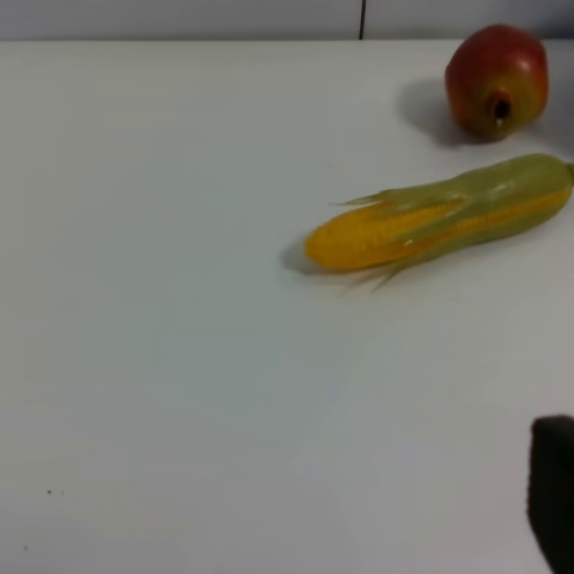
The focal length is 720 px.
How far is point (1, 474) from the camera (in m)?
0.357
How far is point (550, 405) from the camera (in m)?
0.378
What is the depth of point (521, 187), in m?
0.431
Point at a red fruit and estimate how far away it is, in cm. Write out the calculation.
Pixel: (496, 72)
Opposite edges: (493, 25), (500, 137)
Apparent size = sqrt((500 - 493)^2 + (137 - 25)^2) = 112 px
Real size ≈ 7.3 cm
Distance = focal length * real size / apparent size = 720 * 7.3 / 112 = 46.9 cm
